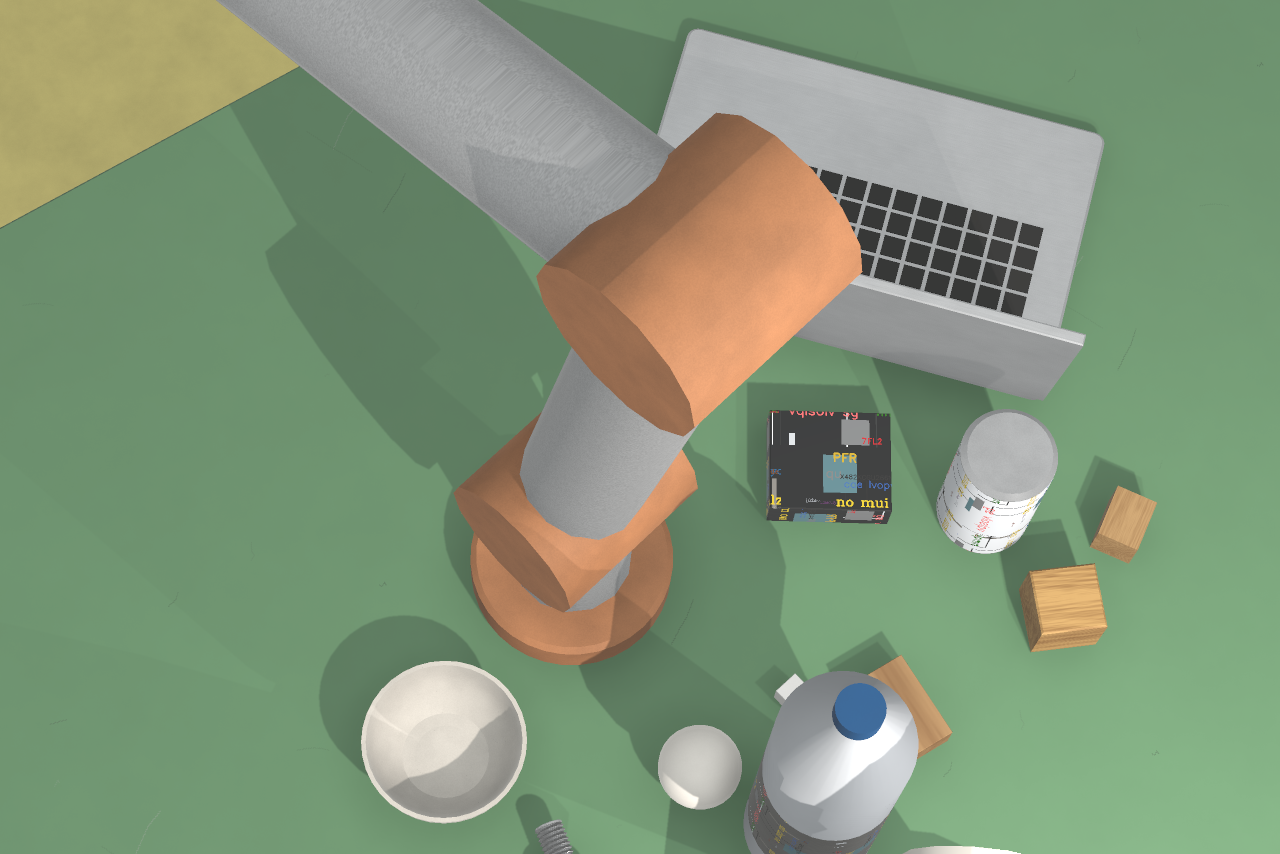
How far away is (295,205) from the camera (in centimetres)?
204.1

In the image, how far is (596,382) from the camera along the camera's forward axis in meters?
1.449

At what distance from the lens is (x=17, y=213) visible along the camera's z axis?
111.98 inches

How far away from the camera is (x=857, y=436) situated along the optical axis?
77.38 inches

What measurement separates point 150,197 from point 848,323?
522 mm

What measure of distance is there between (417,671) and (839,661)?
294mm

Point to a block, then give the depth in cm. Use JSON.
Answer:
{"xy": [1123, 524], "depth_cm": 194.8}

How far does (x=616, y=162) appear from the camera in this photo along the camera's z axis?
1326 mm

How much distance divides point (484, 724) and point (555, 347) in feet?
0.936

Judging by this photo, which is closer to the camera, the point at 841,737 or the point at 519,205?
the point at 519,205

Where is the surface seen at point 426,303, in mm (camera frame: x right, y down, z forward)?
(-154, -89, 2019)

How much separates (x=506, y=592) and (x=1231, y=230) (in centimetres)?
61.0

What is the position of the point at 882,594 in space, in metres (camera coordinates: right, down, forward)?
(0.170, 0.117, 1.956)

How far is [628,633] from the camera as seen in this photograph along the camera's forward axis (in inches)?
74.95

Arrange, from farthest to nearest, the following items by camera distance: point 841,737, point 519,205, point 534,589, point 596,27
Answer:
point 596,27
point 534,589
point 841,737
point 519,205

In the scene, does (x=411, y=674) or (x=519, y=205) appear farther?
(x=411, y=674)

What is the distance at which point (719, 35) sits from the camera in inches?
82.34

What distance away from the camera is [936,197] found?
2.052 m
